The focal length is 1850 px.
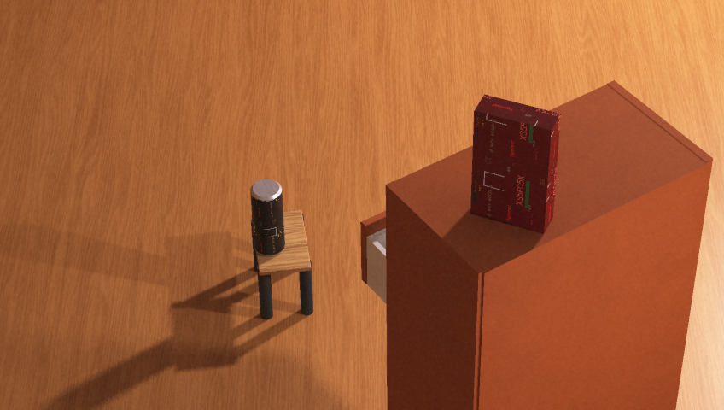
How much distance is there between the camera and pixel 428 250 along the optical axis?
242.1 cm

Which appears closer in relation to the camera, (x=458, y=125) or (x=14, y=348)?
(x=14, y=348)

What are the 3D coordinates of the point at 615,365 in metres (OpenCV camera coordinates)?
(0.362, 0.228, 2.636)

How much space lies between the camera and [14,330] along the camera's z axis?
3.19 metres

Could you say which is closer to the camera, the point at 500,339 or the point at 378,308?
the point at 500,339

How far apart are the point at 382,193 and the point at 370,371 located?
45.3 centimetres

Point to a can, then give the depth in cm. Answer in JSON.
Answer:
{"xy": [267, 217], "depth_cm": 308.9}

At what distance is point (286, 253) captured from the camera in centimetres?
315.8

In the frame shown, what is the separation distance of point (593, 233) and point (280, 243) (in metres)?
0.85

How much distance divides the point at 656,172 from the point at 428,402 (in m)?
0.46

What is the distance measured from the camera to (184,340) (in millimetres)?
3171

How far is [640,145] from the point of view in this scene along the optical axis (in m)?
2.50

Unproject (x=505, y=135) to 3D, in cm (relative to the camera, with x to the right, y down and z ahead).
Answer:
(17.7, -8.6, 229.6)

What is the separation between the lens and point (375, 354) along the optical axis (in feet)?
10.30

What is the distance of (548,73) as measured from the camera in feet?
12.18

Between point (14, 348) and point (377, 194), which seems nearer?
point (14, 348)

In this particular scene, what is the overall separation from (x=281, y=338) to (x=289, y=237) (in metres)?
0.17

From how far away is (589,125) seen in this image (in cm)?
253.9
